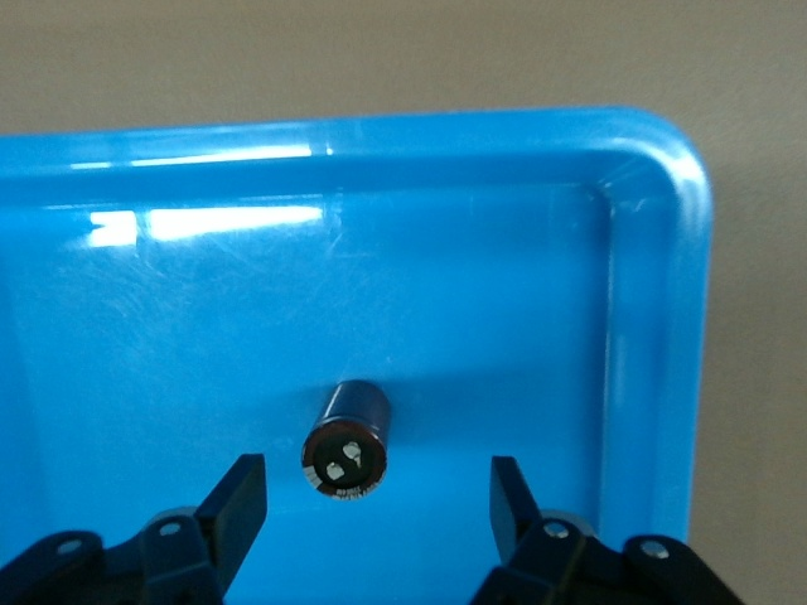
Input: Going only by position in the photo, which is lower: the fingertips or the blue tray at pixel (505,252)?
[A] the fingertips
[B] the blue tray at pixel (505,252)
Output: [A]
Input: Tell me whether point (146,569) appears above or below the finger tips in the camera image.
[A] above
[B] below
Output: [B]
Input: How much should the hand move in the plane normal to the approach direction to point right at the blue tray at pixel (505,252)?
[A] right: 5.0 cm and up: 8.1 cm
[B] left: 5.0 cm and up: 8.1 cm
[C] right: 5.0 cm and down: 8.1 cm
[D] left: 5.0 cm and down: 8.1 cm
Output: [A]
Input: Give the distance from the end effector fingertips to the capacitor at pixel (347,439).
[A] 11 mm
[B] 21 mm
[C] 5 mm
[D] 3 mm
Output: [B]
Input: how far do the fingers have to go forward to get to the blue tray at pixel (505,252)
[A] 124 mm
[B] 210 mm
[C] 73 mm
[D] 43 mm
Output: [D]
